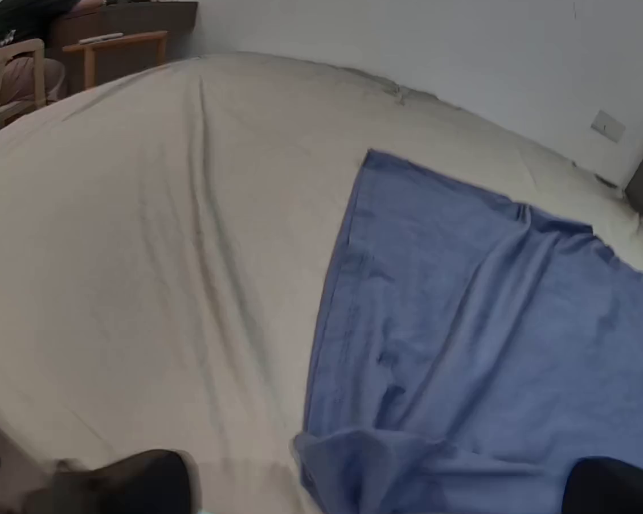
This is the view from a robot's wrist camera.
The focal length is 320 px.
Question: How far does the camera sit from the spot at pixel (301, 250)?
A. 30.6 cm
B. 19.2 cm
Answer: A

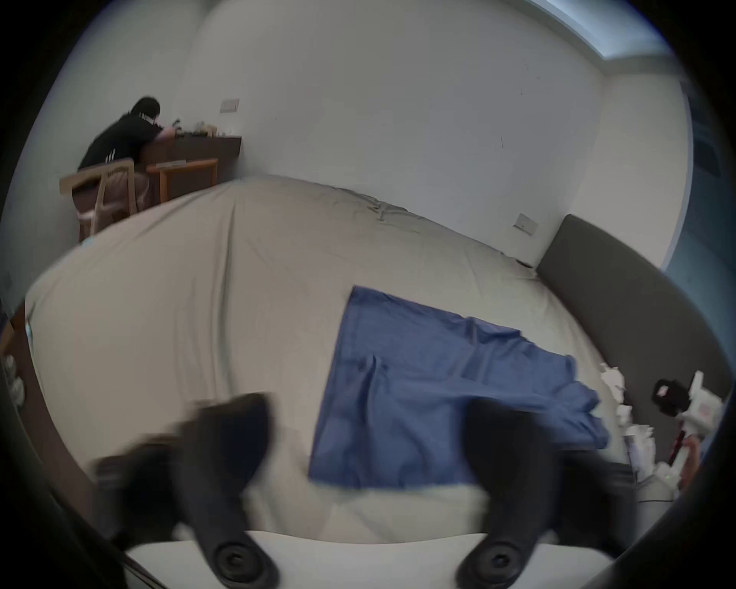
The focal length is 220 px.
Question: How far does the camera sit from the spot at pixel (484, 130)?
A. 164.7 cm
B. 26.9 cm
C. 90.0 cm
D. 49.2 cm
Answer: C

